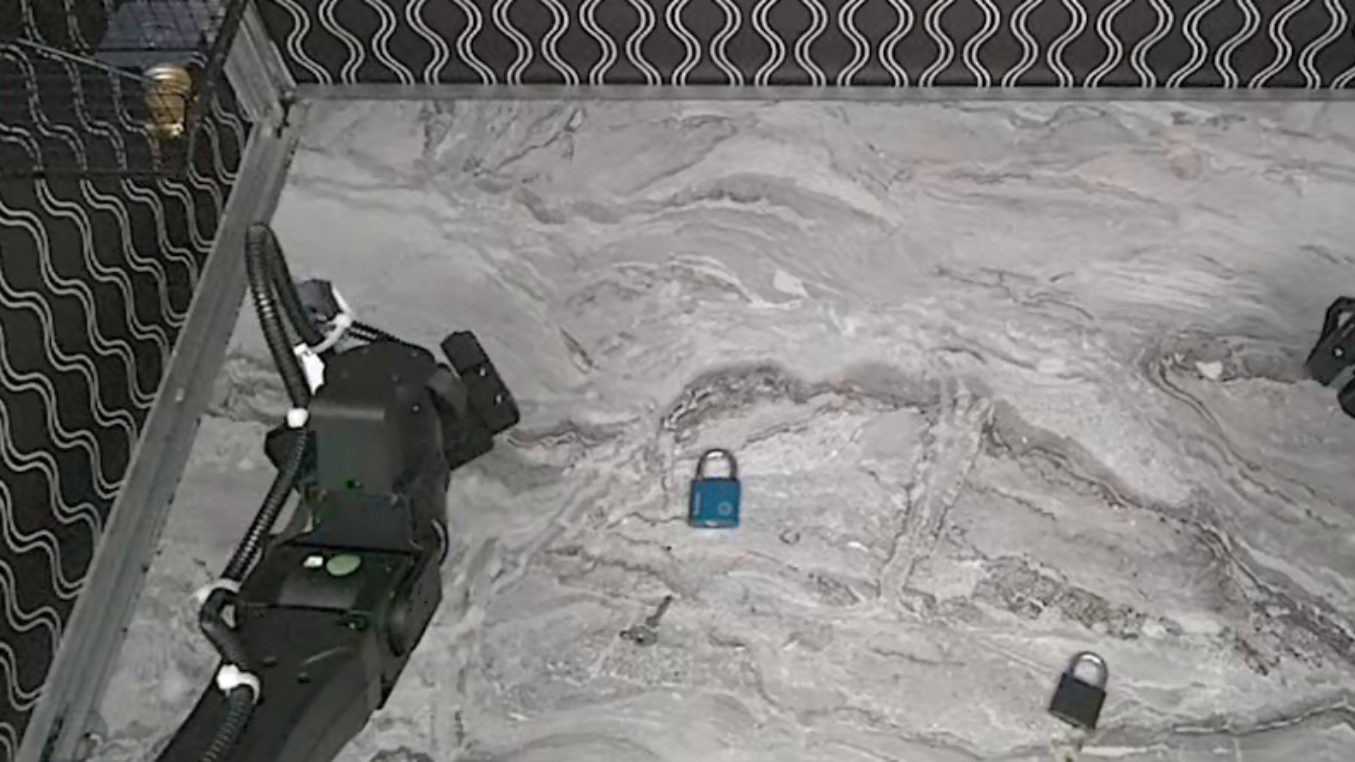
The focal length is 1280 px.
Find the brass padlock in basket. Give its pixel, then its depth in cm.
(166, 82), 82.5 cm
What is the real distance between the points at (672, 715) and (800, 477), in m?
0.20
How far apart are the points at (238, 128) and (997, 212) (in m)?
0.73
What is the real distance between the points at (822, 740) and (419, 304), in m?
0.50
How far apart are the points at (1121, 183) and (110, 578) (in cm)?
89.2
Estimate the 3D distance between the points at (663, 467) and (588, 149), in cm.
34.5
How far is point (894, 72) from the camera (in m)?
1.25
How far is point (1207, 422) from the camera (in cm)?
100.7
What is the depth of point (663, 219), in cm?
113.1
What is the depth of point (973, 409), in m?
1.01
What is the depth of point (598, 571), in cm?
93.0
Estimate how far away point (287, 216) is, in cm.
114.7
